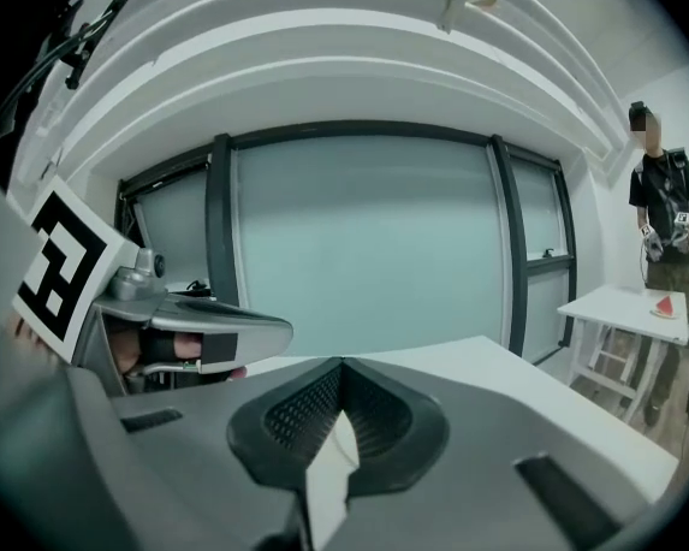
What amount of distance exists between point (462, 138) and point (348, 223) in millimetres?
918

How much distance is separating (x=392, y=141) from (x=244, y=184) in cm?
83.1

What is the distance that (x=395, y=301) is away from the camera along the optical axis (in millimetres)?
919

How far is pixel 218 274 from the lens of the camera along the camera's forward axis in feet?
2.431

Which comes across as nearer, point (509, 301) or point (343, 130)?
point (343, 130)

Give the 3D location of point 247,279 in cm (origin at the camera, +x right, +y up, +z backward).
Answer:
(-49.0, -2.3, -85.3)

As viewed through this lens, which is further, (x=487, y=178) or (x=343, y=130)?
(x=487, y=178)

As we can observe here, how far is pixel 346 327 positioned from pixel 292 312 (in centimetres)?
28.4

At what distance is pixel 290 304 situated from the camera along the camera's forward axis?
880mm

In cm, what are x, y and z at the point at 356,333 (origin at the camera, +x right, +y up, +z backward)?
(6.2, -30.0, -91.6)

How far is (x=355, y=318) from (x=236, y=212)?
0.809 m

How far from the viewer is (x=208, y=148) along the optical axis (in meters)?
0.719

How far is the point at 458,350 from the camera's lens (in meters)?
0.458

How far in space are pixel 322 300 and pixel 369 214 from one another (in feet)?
1.586

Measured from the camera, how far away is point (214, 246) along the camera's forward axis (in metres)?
0.732

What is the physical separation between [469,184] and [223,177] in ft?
4.458

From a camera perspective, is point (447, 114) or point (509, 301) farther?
point (509, 301)

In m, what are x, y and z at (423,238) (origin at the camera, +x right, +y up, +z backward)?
(0.417, 0.191, -0.908)

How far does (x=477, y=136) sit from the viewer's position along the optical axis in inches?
32.87

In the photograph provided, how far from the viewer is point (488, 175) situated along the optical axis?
0.915 meters

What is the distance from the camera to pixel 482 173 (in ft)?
2.988
